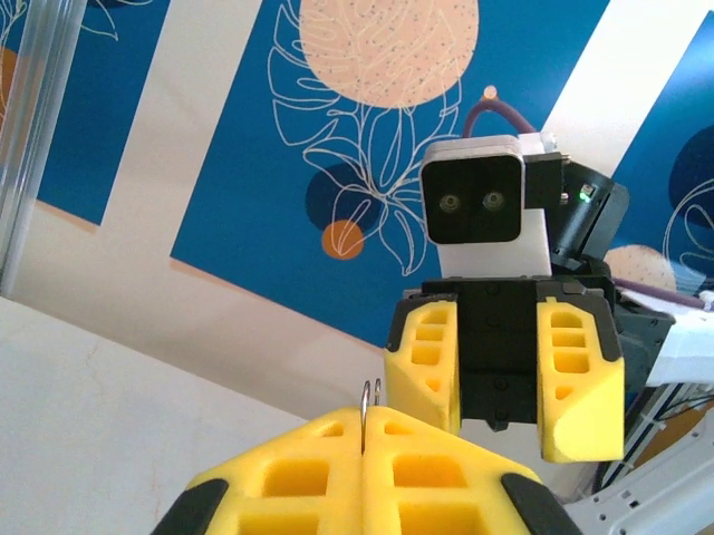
Work out how far the surface at x=616, y=50 is from the camera's viewpoint. [inches] A rough figure will do. Roughly 23 inches
How far from the camera would you say the surface at x=142, y=20 is (inches)? A rough figure will do. Roughly 23 inches
Can you tell if the surface at x=251, y=182 is closer to the camera than the surface at x=61, y=422? No
In terms of distance from the camera, does the surface at x=156, y=114 exceed the surface at x=319, y=441? Yes
Is the surface at x=531, y=98 less than 17 inches away from where the picture was taken? No
